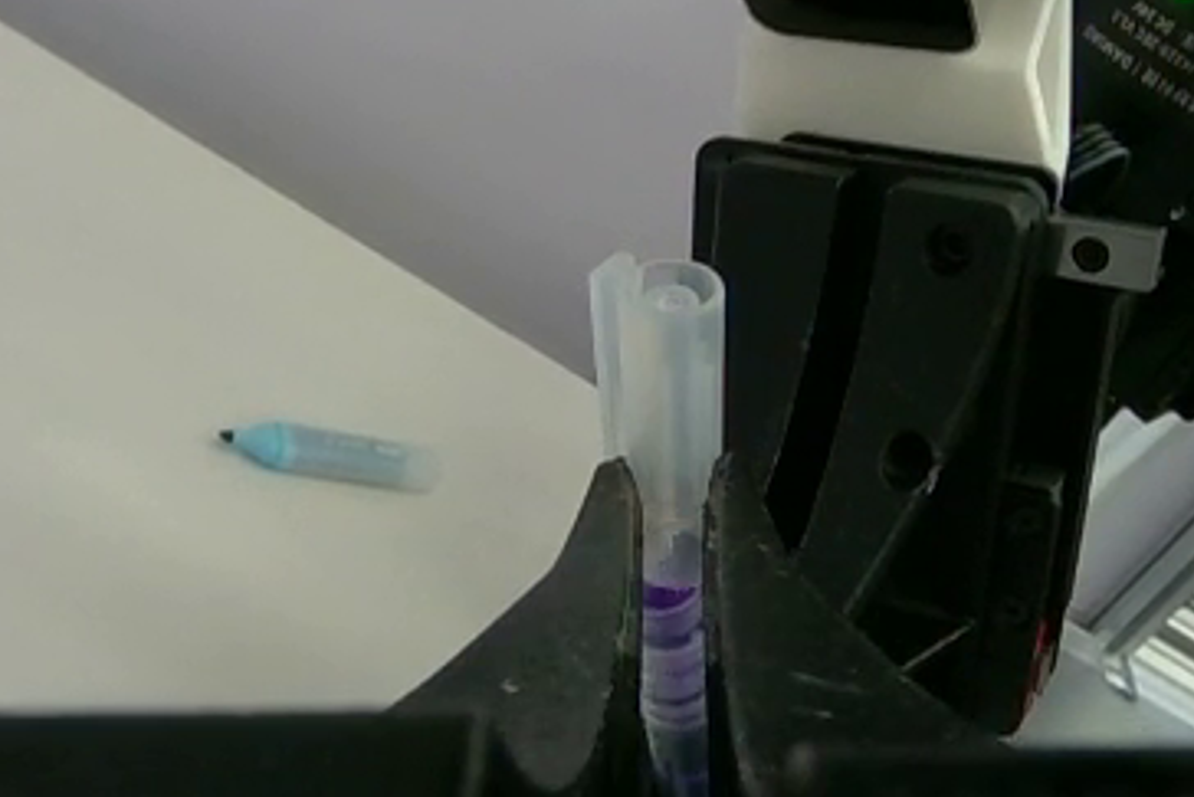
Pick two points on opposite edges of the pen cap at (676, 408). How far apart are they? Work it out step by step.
Physical span ≈ 1.2 cm
Edges: (601, 408), (720, 408)
Apparent span = 720 − 601 = 119 px
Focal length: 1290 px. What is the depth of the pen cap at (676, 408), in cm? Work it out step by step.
Distance = focal length × physical span / apparent span = 1290 × 1.2 / 119 = 13.0 cm
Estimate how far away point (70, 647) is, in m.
0.437
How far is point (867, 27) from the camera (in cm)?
21.4
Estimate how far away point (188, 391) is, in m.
0.573
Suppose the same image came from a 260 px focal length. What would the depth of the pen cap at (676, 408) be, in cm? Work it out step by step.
Distance = focal length × physical span / apparent span = 260 × 1.2 / 119 = 2.6 cm
